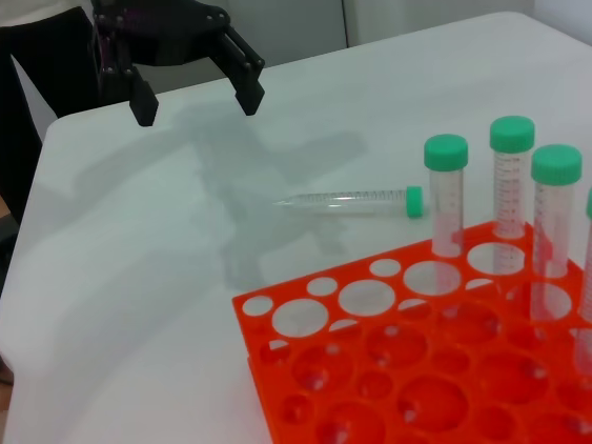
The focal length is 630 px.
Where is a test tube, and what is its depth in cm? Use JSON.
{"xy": [446, 152], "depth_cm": 31.9}
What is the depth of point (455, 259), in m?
0.348
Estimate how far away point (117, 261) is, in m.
0.532
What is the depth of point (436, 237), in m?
0.351
